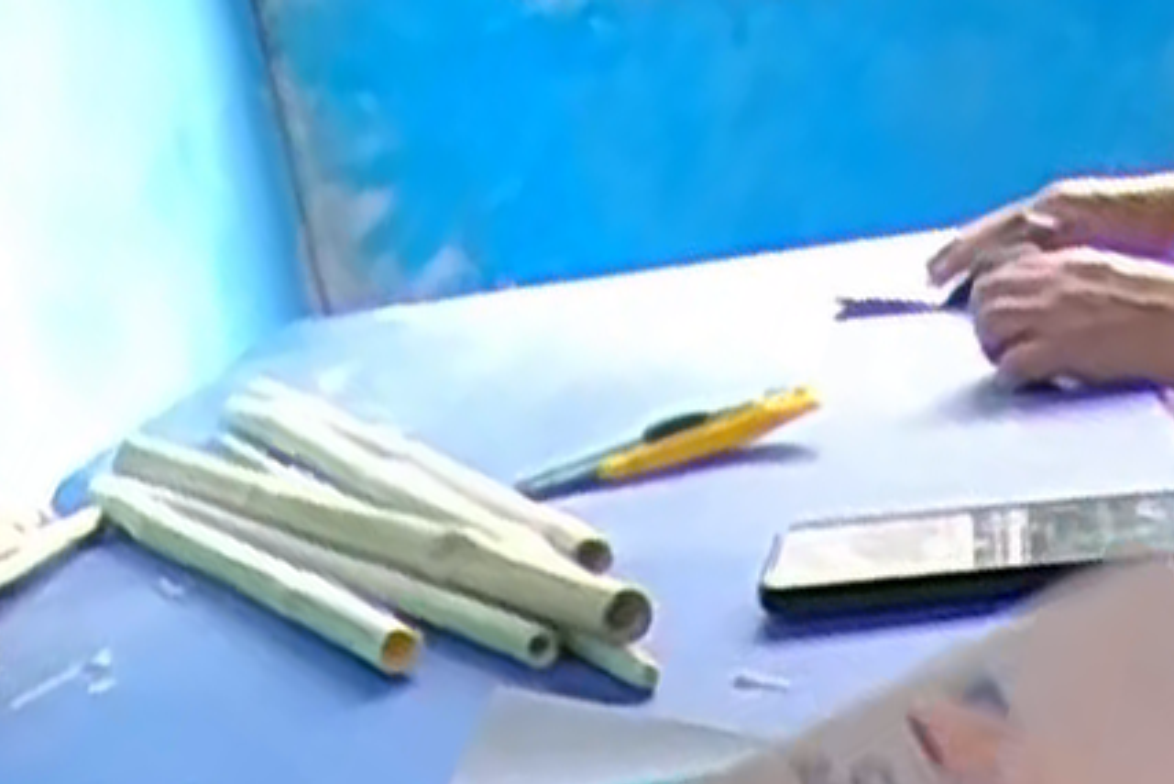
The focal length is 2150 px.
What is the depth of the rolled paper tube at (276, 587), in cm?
93.5
